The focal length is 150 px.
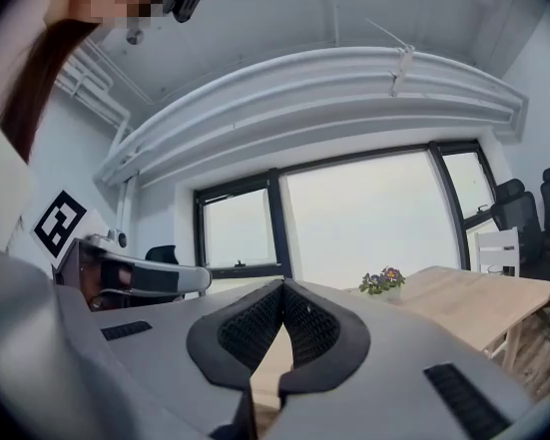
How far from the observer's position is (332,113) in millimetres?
997

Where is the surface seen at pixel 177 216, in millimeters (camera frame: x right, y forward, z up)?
(-931, 1303, 26)

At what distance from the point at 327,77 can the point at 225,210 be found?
1.415 meters

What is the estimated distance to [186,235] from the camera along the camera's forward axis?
1.380 meters

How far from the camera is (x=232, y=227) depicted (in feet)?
4.805

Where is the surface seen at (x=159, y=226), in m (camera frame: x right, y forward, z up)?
(-1.163, 1.319, -0.088)

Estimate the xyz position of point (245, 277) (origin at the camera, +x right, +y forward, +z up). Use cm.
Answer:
(-27.4, 133.6, -53.1)

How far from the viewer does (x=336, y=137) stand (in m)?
0.984

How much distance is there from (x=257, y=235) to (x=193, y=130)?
104.3cm

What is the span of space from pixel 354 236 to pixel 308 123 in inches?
40.37

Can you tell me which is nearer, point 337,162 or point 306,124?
point 306,124

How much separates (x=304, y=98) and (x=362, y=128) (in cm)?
51.7

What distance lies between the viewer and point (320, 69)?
0.598m

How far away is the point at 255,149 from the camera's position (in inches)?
45.29

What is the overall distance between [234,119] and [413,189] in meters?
1.654

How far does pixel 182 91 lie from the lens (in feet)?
4.706

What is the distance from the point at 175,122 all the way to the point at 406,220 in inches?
79.14

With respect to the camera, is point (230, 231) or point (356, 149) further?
point (230, 231)

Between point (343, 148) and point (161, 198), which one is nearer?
point (343, 148)

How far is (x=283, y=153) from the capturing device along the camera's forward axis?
44.04 inches

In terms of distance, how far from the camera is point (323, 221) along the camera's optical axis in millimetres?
1271
